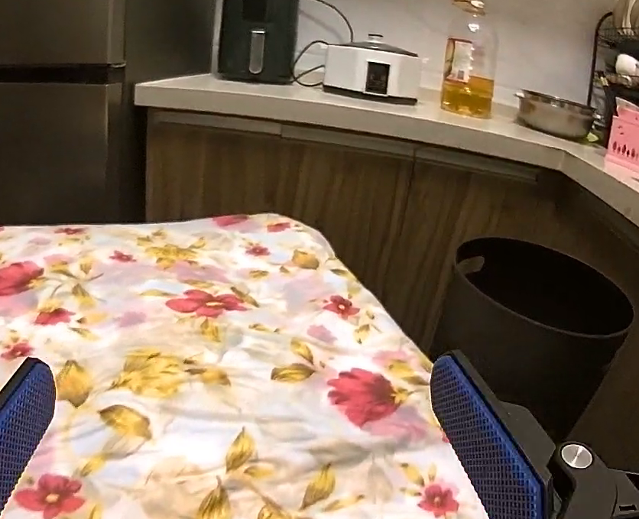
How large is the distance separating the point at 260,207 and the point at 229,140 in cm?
17.2

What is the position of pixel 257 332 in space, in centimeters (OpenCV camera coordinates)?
(-5.8, 6.9, 43.6)

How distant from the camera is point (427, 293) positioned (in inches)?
44.43

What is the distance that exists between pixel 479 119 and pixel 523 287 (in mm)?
716

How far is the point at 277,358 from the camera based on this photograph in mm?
403

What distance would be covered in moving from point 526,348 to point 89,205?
36.86 inches

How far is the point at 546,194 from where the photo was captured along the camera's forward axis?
1000 millimetres

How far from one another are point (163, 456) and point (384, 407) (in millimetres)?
182

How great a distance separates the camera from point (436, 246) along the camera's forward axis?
107.6 centimetres

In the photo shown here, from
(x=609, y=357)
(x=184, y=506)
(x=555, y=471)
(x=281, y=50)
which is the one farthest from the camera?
(x=281, y=50)

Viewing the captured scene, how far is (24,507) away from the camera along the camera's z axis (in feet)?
0.688

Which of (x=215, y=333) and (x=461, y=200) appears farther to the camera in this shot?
(x=461, y=200)

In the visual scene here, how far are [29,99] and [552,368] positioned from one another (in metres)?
1.095

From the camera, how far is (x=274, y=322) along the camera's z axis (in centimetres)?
47.0

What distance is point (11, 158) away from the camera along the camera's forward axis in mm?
926

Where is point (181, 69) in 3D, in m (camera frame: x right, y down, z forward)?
(-0.382, -0.541, 1.207)

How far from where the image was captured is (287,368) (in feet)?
1.295

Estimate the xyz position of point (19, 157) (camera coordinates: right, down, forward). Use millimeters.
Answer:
(-709, -242, 924)

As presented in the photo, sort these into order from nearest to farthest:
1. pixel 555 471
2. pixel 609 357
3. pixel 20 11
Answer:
pixel 555 471 → pixel 609 357 → pixel 20 11

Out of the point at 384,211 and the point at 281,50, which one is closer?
the point at 384,211

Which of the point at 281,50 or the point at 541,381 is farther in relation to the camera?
the point at 281,50

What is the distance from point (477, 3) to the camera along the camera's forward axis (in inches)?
44.96

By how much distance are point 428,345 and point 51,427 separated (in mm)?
1039
